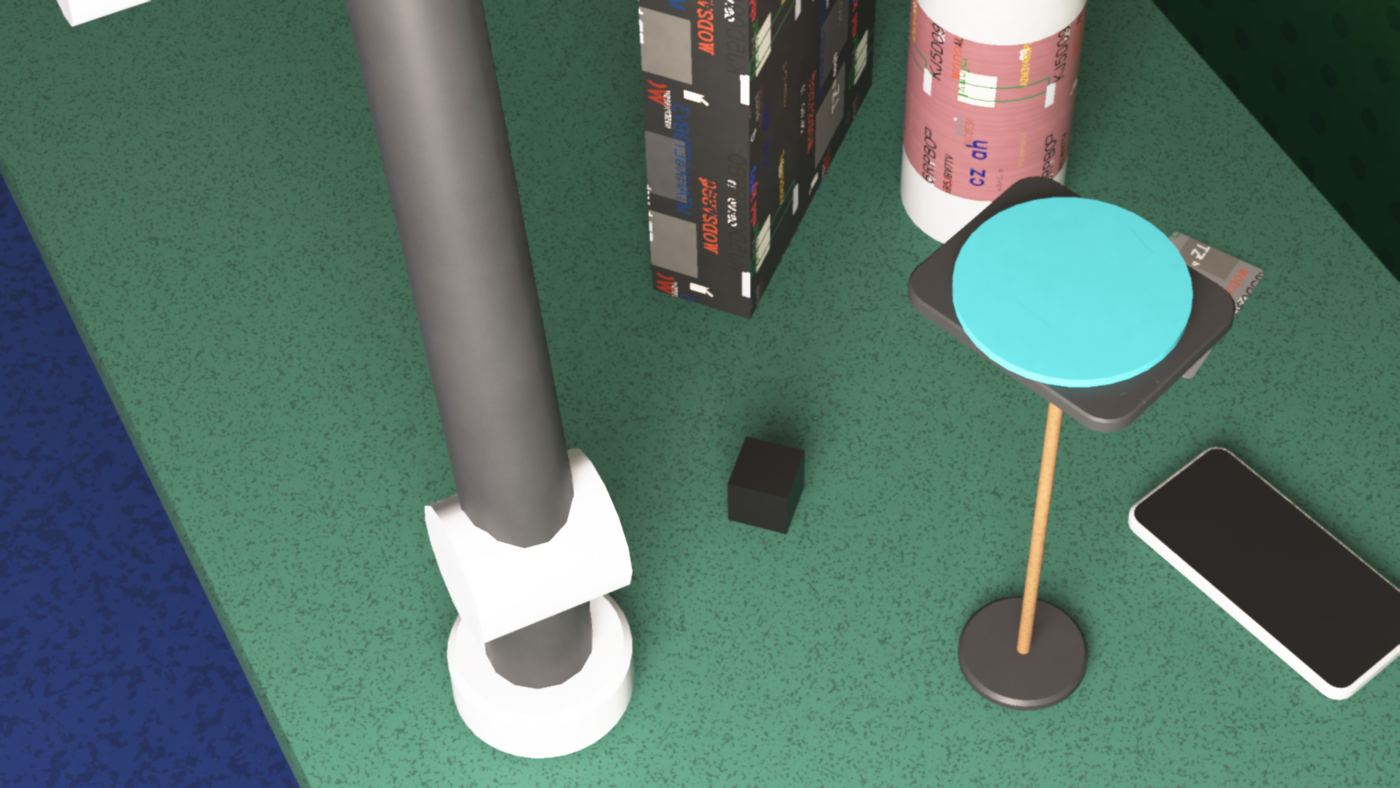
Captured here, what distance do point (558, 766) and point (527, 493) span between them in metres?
0.175

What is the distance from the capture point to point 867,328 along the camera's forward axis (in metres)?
1.465

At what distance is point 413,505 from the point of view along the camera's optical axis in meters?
1.400

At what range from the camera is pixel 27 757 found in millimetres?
2342

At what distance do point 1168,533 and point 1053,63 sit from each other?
24.0 centimetres

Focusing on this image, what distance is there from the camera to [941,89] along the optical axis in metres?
1.413

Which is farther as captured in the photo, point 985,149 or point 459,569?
point 985,149

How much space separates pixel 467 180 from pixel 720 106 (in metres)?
0.290

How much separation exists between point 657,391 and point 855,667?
19.4 cm

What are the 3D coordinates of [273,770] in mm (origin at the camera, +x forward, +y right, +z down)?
(2330, -354, 313)

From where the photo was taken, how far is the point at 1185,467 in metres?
1.396

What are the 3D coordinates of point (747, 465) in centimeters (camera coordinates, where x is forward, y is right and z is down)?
(137.4, 2.3, 3.5)

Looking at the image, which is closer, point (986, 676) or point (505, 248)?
point (505, 248)

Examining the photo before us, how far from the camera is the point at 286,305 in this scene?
4.860 feet

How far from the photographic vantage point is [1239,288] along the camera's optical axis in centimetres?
147.6

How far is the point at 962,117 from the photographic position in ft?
4.656

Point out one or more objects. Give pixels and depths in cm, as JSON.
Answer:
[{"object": "coaster", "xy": [1072, 291], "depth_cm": 112.0}]

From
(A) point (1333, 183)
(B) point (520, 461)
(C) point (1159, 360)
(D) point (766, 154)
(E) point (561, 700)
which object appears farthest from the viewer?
(A) point (1333, 183)
